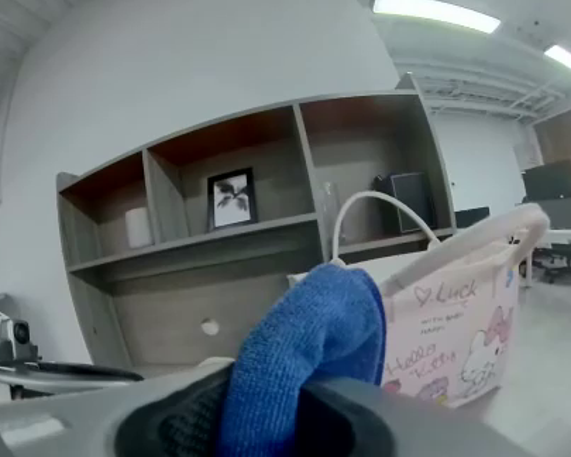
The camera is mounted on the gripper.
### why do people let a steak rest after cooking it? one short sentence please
resting helps the meat hold on to its juices when you cut it.

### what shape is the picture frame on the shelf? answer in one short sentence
the picture frame is rectangular.

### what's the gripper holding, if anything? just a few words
a blue cloth

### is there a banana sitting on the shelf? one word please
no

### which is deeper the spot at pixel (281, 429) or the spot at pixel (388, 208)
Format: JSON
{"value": "spot at pixel (388, 208)"}

